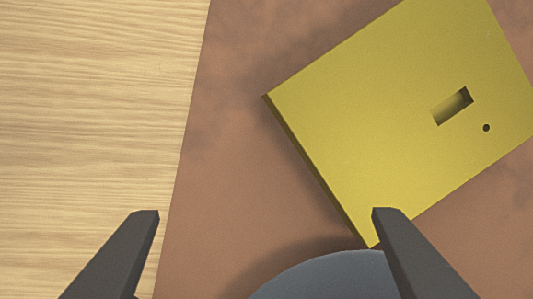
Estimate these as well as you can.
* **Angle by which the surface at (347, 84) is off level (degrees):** 0°
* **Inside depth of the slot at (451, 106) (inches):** 0.3 inches
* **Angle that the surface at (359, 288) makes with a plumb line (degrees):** 70°
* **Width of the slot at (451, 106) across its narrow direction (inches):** 0.4 inches
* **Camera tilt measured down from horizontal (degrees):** 81°
